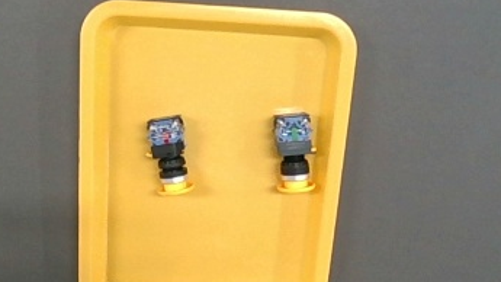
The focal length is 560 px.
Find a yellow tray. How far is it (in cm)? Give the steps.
Pixel: (233, 253)
Edge pixels: (80, 156), (340, 174)
Span in the image = sqrt((340 - 80)^2 + (174 - 156)^2) = 261 px
Actual span ≈ 26.3 cm
Depth = focal length * actual span / span in the image = 560 * 26.3 / 261 = 56.4 cm
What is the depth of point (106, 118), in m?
0.584
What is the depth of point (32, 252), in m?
0.627
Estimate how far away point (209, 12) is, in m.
0.533
